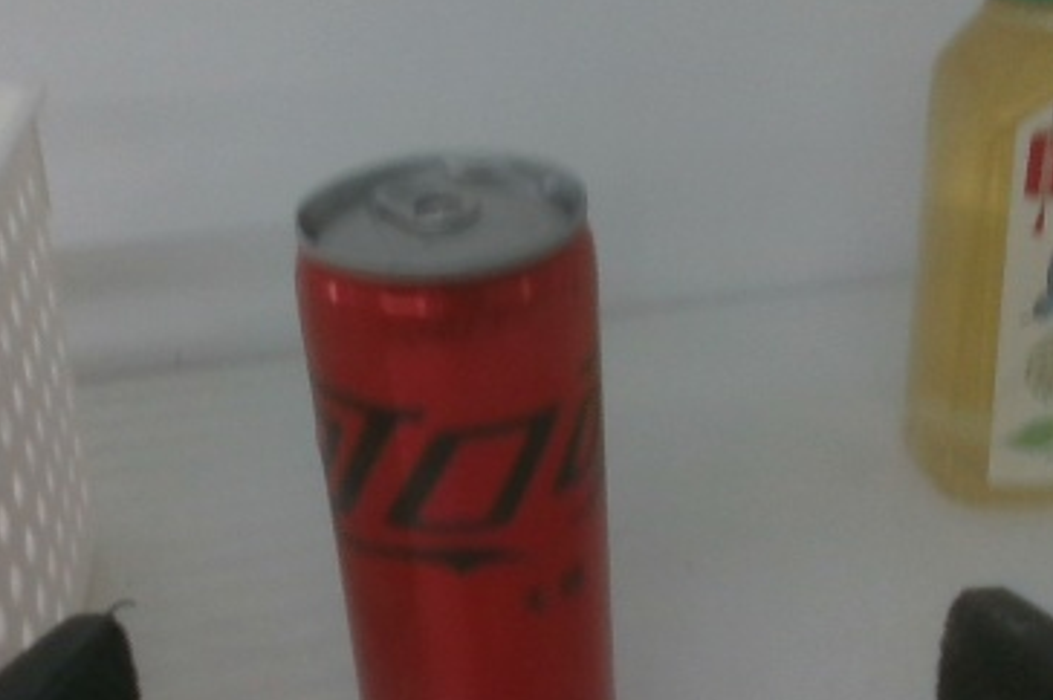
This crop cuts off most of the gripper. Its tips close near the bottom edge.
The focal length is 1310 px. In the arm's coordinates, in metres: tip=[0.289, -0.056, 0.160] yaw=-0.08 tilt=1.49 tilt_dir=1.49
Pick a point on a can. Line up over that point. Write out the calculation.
Can: at (455, 510)
Spot straight below the gripper: below the picture
Error right in the picture ~ -0.012 m
Error up in the picture ~ 0.103 m
Picture right, in the arm's axes = (cos(yaw), sin(yaw)) = (cos(-0.08), sin(-0.08)) = (0.997, -0.080)
Picture up, in the arm's axes = (-sin(yaw), cos(yaw)) = (0.080, 0.997)
Move = error right * picture right + error up * picture up = -0.012 * (0.997, -0.080) + 0.103 * (0.080, 0.997) = (-0.004, 0.104) m
Target = tip + move = (0.289, -0.056) + (-0.004, 0.104) = (0.285, 0.048) m
Distance to move = sqrt((-0.004)**2 + 0.104**2) = 0.104 m
Lined up before moving (within 0.02 m)? 0.104 >= 0.02, so no
